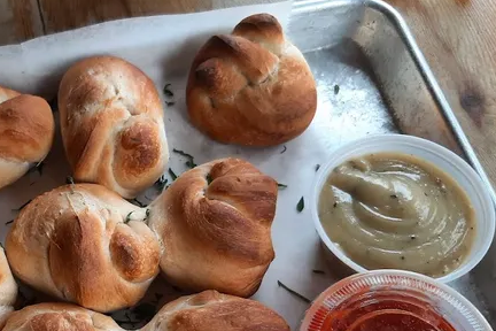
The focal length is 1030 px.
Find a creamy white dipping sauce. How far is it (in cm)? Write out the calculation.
Pixel: (397, 214)
Opposite edges: (322, 190), (472, 238)
Apparent size = √((472 − 322)² + (238 − 190)²) = 157 px
True size ≈ 6.3 cm
Depth = focal length × true size / apparent size = 1030 × 6.3 / 157 = 41.3 cm
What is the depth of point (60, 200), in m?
0.40
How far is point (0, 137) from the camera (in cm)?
42.2
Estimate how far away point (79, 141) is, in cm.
42.3
